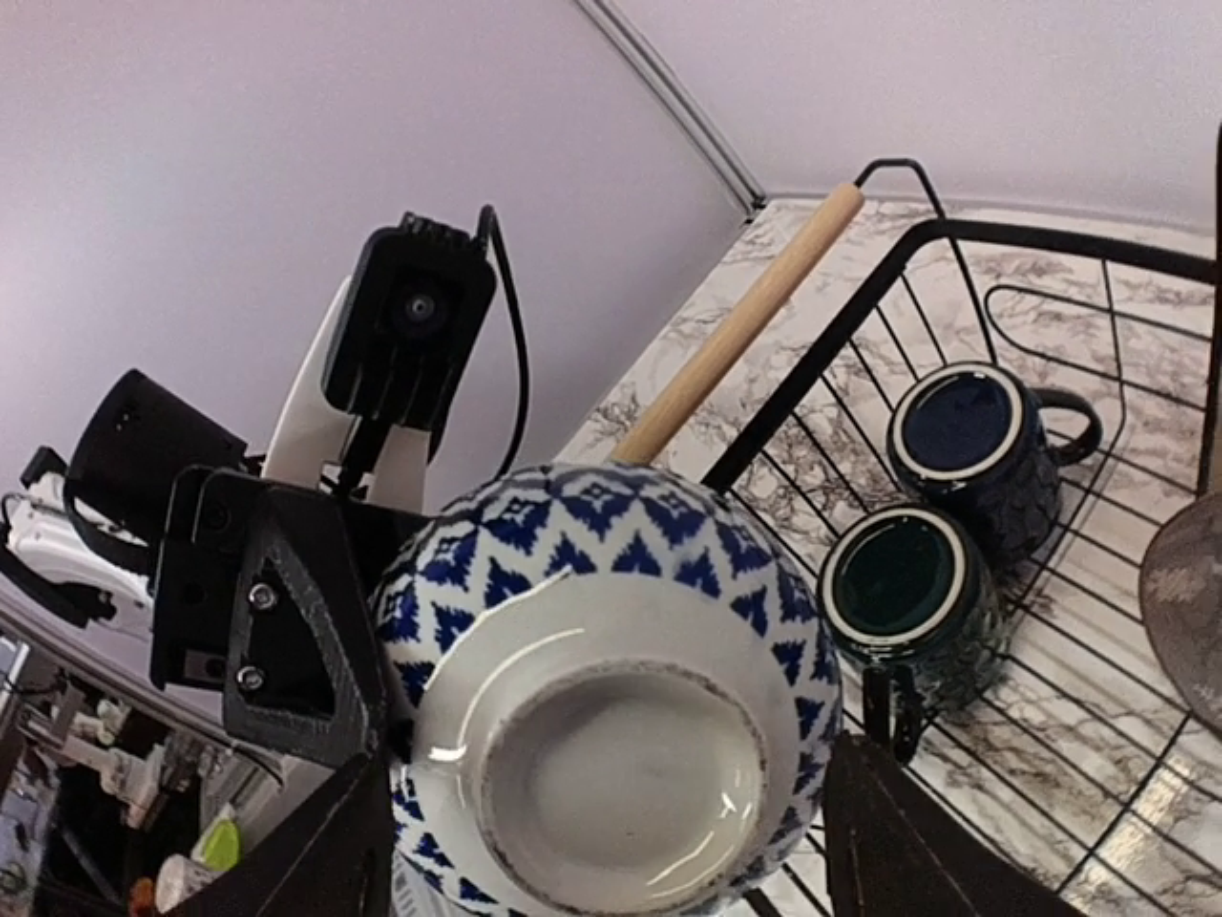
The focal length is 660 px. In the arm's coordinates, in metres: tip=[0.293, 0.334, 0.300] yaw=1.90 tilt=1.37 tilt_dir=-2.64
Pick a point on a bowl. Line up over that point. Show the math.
Bowl: at (608, 648)
Going straight down, the gripper lands at: (602, 787)
Offset right in the image ~ 0.010 m
Offset up in the image ~ 0.018 m
Image right, in the arm's axes = (cos(yaw), sin(yaw)) = (cos(1.90), sin(1.90)) = (-0.323, 0.946)
Image up, in the arm's axes = (-sin(yaw), cos(yaw)) = (-0.946, -0.323)
Move = offset right * image right + offset up * image up = 0.010 * (-0.323, 0.946) + 0.018 * (-0.946, -0.323) = (-0.020, 0.004) m
New position = tip + move = (0.293, 0.334) + (-0.020, 0.004) = (0.273, 0.338) m
Distance to move = sqrt((-0.020)**2 + 0.004**2) = 0.02040 m
Already lined up (within 0.02 m)? 0.02040 >= 0.02, so no
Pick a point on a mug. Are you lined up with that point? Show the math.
Mug: at (969, 449)
Going straight down, the gripper lands at: (602, 787)
Offset right in the image ~ 0.086 m
Offset up in the image ~ 0.175 m
Image right, in the arm's axes = (cos(yaw), sin(yaw)) = (cos(1.90), sin(1.90)) = (-0.323, 0.946)
Image up, in the arm's axes = (-sin(yaw), cos(yaw)) = (-0.946, -0.323)
Move = offset right * image right + offset up * image up = 0.086 * (-0.323, 0.946) + 0.175 * (-0.946, -0.323) = (-0.193, 0.025) m
New position = tip + move = (0.293, 0.334) + (-0.193, 0.025) = (0.100, 0.359) m
Distance to move = sqrt((-0.193)**2 + 0.025**2) = 0.195 m
Lined up (within 0.02 m)? 0.195 >= 0.02, so no
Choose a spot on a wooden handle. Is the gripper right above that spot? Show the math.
Wooden handle: at (816, 237)
Going straight down, the gripper lands at: (602, 787)
Offset right in the image ~ 0.075 m
Offset up in the image ~ 0.269 m
Image right, in the arm's axes = (cos(yaw), sin(yaw)) = (cos(1.90), sin(1.90)) = (-0.323, 0.946)
Image up, in the arm's axes = (-sin(yaw), cos(yaw)) = (-0.946, -0.323)
Move = offset right * image right + offset up * image up = 0.075 * (-0.323, 0.946) + 0.269 * (-0.946, -0.323) = (-0.279, -0.016) m
New position = tip + move = (0.293, 0.334) + (-0.279, -0.016) = (0.014, 0.318) m
Distance to move = sqrt((-0.279)**2 + (-0.016)**2) = 0.279 m
Lined up (within 0.02 m)? 0.279 >= 0.02, so no
